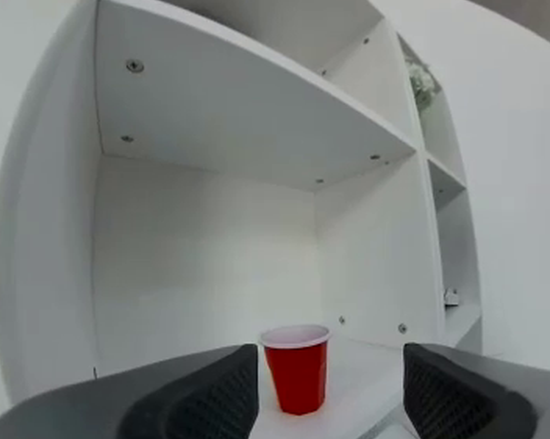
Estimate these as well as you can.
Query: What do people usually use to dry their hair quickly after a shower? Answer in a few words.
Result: A hair dryer
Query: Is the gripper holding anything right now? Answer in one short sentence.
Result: No, the gripper's jaws are open and not holding anything.
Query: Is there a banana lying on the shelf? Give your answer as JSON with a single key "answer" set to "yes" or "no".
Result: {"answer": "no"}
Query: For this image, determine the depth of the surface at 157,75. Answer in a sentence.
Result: From where the picture was taken, the surface at 157,75 is about 18.4 centimeters away.
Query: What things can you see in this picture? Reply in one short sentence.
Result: I can see a red cup with a white rim, white shelves with screws, some pale greenery, a white wall and two dark gripper fingers.
